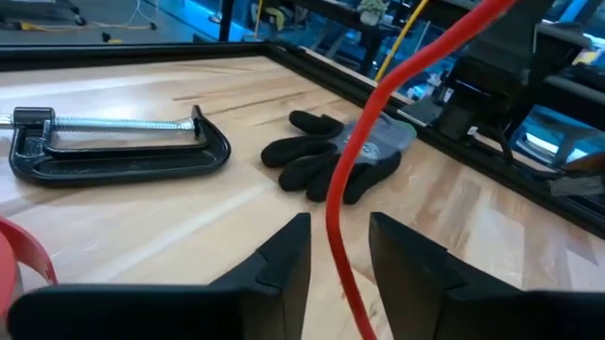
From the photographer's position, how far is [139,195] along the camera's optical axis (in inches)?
8.80

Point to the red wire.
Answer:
(337,183)

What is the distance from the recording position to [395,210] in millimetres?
301

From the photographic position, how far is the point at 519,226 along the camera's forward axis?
1.135ft

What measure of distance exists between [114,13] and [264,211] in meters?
3.724

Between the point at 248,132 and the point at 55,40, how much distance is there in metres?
2.722

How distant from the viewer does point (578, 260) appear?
32.2cm

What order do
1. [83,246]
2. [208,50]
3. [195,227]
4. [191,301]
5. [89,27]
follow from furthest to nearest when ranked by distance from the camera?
[89,27], [208,50], [195,227], [83,246], [191,301]

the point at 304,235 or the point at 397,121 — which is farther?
the point at 397,121

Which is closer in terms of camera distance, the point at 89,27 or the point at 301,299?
the point at 301,299

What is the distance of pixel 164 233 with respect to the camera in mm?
203

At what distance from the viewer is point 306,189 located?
0.898ft

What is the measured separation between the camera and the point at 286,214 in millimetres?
252

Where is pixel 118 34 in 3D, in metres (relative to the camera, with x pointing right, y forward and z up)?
(-1.639, 2.660, 1.218)

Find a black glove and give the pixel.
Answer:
(331, 161)

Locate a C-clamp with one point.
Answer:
(118, 152)

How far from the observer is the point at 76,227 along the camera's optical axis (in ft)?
0.620

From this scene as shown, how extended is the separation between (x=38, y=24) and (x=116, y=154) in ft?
9.946

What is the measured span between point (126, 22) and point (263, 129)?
3393 millimetres

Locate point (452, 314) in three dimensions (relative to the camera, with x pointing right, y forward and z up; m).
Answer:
(0.026, 0.054, -0.025)
